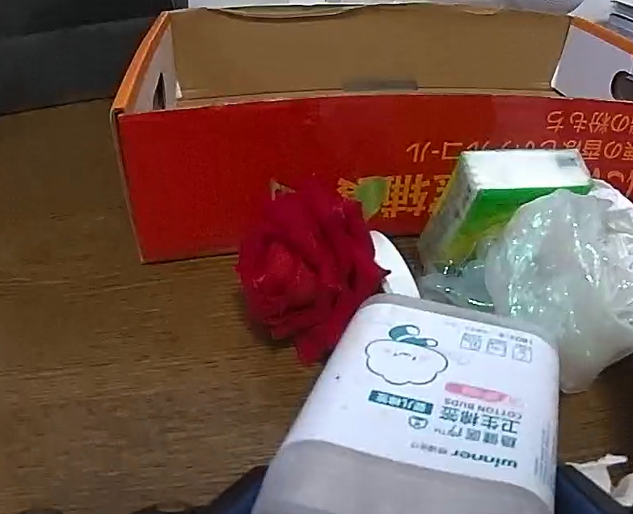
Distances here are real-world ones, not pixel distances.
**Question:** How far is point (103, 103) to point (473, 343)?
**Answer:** 398 mm

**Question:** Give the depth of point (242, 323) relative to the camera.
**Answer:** 227 mm

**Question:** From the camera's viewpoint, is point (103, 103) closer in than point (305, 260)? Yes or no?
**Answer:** no

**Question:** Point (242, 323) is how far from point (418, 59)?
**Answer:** 303 mm

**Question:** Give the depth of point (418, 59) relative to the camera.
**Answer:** 448 mm

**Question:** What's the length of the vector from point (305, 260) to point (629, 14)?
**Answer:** 535 mm

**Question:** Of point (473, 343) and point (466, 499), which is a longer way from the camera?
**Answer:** point (473, 343)

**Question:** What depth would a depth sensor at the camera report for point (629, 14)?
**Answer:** 533 mm

